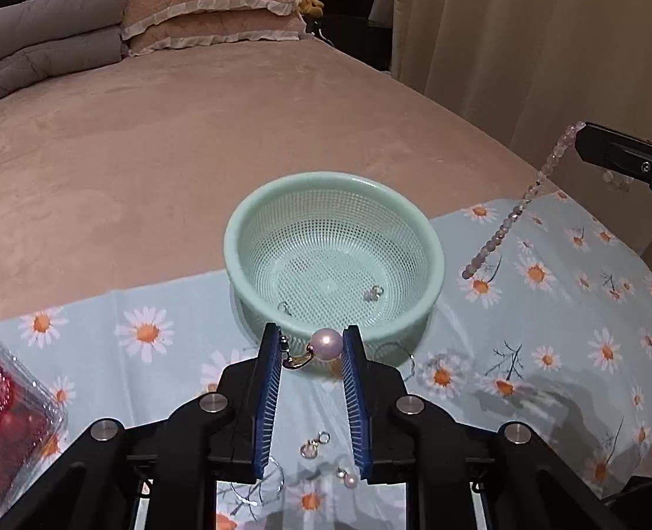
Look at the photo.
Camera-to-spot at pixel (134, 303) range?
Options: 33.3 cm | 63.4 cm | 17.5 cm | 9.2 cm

33.3 cm

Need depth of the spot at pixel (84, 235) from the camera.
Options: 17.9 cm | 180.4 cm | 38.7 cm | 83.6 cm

38.7 cm

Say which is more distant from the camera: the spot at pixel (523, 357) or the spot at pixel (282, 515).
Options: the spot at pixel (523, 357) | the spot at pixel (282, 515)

the spot at pixel (523, 357)

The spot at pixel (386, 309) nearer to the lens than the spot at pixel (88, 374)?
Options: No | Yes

No

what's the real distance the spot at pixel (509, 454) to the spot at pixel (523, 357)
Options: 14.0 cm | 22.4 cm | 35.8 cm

35.8 cm

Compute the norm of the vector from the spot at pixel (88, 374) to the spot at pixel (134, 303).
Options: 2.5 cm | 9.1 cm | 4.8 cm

9.1 cm

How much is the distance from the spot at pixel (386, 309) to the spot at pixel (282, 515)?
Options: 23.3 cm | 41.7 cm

23.3 cm

